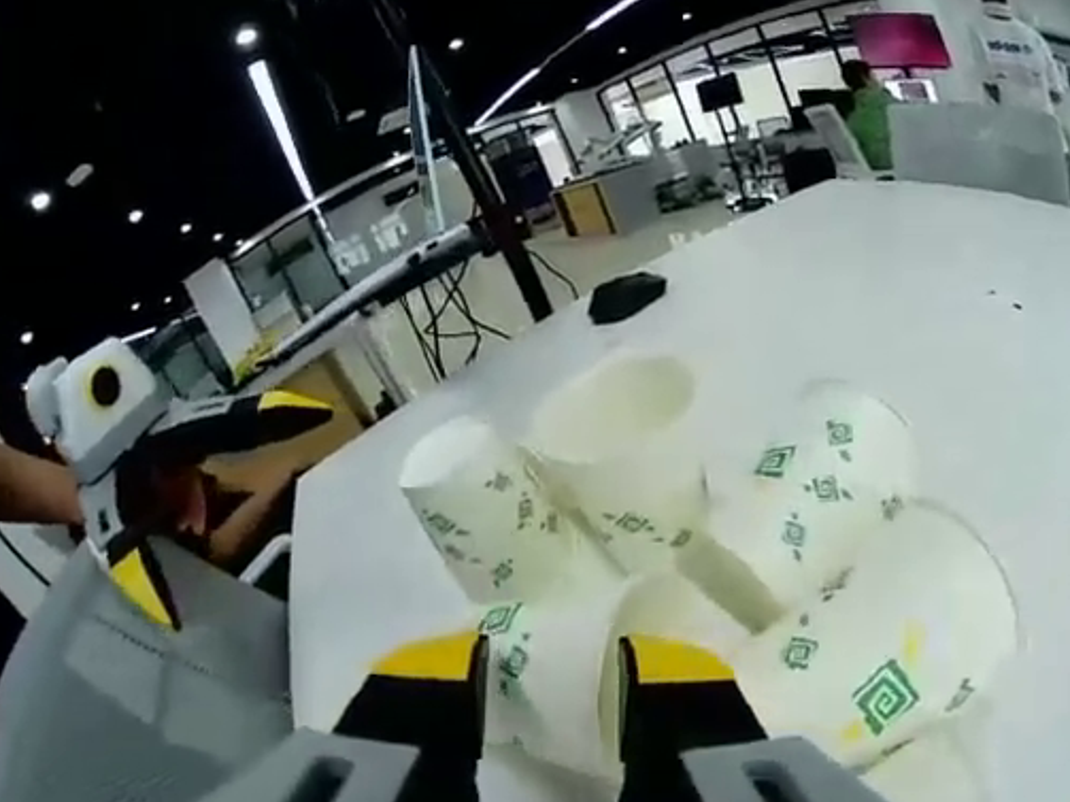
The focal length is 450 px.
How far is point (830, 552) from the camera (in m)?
0.123
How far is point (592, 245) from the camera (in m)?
4.601
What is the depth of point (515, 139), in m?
4.931
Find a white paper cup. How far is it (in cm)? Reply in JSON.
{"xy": [628, 458], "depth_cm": 15.4}
